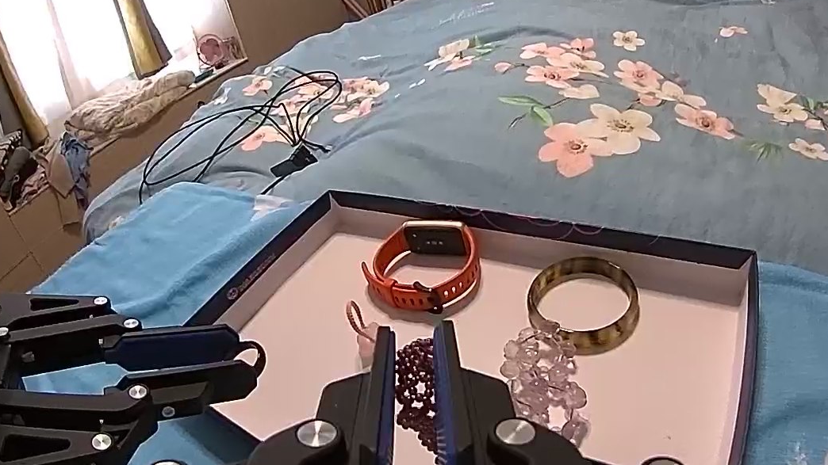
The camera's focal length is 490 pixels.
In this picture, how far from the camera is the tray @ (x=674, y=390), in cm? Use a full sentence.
The estimated depth of the tray @ (x=674, y=390) from the camera is 19.9 cm.

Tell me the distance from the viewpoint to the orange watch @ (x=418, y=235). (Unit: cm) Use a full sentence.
The orange watch @ (x=418, y=235) has a depth from the camera of 32.0 cm.

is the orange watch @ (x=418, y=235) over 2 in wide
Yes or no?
Yes

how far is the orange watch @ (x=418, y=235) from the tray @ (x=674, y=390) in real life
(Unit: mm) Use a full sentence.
The tray @ (x=674, y=390) and the orange watch @ (x=418, y=235) are 185 mm apart.

